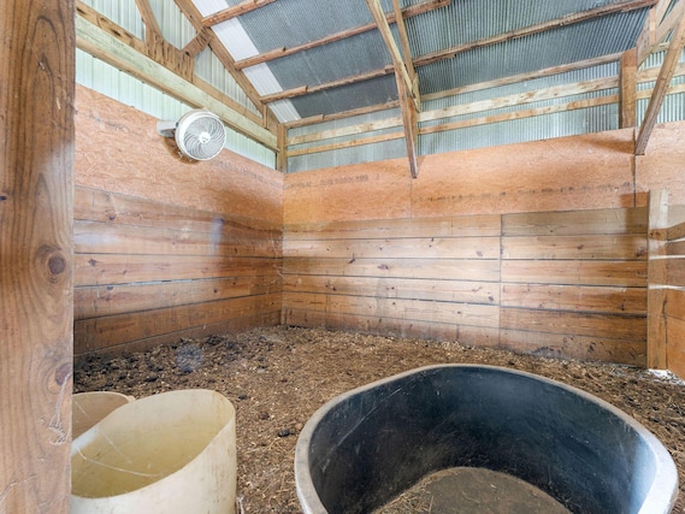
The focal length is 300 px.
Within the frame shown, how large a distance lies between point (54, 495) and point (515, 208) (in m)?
2.69

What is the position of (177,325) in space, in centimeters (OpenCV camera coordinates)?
(-122, 51, 226)

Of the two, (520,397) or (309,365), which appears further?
(309,365)

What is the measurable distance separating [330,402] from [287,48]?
9.33 feet

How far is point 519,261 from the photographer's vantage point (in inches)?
91.2

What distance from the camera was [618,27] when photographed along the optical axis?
2.10 m

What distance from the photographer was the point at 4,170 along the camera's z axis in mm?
435

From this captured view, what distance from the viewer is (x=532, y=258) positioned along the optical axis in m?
2.27

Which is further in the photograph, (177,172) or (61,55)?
(177,172)

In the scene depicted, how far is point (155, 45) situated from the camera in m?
2.22

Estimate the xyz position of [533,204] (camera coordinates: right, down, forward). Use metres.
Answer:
(1.45, -0.40, 2.29)

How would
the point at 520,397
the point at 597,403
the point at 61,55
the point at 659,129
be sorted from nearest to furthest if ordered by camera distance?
1. the point at 61,55
2. the point at 597,403
3. the point at 520,397
4. the point at 659,129

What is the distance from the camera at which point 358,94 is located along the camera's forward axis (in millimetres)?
2951

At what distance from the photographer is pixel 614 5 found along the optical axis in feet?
6.48

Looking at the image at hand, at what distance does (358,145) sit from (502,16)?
58.5 inches

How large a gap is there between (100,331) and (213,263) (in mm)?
885

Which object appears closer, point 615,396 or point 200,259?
point 615,396

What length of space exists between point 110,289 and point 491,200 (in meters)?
2.76

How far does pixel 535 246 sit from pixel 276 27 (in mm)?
2697

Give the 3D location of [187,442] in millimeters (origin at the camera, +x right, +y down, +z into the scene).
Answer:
(-455, 544, 900)

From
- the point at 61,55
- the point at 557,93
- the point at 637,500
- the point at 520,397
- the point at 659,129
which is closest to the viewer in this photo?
the point at 61,55

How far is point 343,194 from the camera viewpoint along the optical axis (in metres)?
2.99

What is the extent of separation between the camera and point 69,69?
503 millimetres
